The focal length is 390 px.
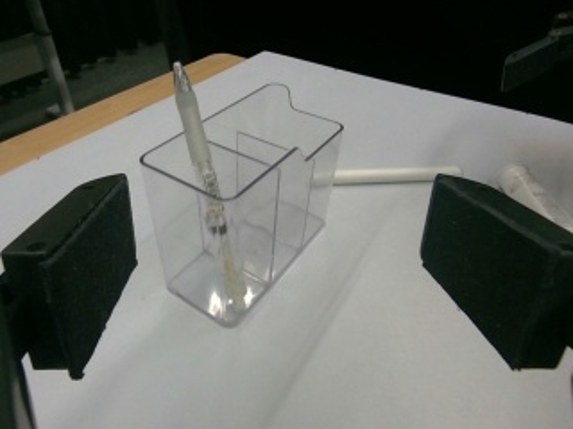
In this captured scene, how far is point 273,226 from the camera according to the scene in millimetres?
226

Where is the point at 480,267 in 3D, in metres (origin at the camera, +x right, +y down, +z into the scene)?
(0.043, 0.012, 0.092)

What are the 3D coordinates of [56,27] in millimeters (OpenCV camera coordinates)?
(-1259, -1027, 2007)

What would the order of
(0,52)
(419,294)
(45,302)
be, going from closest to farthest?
(45,302) → (419,294) → (0,52)

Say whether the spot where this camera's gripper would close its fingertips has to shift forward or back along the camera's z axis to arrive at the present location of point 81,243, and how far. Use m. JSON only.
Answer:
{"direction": "back", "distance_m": 0.039}

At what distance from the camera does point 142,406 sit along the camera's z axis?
19.9 cm

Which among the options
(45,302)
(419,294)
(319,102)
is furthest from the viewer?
(319,102)

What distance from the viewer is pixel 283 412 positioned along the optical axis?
0.204 meters

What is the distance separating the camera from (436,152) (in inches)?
16.36

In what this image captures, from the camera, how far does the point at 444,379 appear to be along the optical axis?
22.5 centimetres

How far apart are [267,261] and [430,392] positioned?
115 mm

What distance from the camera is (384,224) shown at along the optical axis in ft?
1.068

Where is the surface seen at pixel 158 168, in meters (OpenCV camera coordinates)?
(-0.064, -0.023, 0.189)

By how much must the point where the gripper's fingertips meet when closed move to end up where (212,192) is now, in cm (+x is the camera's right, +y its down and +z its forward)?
(-4.2, -1.5, 10.7)

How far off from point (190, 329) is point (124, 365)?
0.043 meters

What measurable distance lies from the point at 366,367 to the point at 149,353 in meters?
0.126

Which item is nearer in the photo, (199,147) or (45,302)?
(45,302)

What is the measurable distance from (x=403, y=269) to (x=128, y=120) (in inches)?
13.23

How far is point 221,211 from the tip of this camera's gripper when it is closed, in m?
0.073

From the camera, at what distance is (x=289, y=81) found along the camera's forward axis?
0.545 m

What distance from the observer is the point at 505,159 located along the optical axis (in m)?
0.412

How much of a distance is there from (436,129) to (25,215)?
42.3 cm

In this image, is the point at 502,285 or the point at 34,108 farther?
the point at 34,108

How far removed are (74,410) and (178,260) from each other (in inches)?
3.75

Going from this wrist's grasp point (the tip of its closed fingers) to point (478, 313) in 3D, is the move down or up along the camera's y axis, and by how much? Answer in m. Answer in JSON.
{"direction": "down", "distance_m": 0.021}

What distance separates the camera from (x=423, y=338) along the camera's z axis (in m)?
0.245
